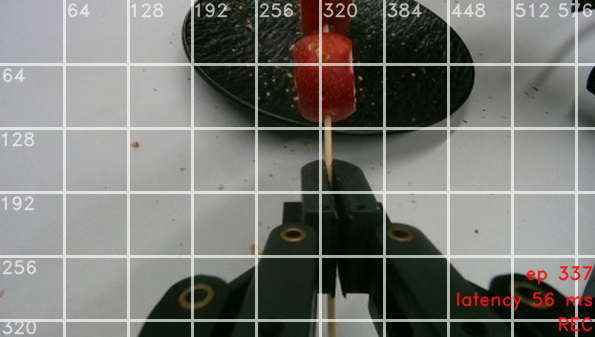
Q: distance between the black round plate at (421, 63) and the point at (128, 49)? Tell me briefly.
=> 21.6 cm
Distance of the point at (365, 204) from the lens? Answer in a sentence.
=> That's 7.8 cm.
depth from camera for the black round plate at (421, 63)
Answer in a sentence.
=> It's roughly 22.7 cm from the lens.
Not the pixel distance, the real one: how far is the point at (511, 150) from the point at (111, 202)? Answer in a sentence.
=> My estimate is 23.7 cm.
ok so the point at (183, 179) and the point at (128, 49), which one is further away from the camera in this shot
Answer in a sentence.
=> I'd go with the point at (128, 49).
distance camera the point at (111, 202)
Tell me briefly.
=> Roughly 14.6 cm.
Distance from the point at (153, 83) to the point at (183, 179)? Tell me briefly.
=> 8.3 cm or so.
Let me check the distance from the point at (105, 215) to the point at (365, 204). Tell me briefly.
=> Roughly 12.5 cm in a straight line.
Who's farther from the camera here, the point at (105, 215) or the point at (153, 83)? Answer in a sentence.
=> It's the point at (153, 83).
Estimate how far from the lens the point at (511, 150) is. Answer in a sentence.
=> It's roughly 19.8 cm from the lens.
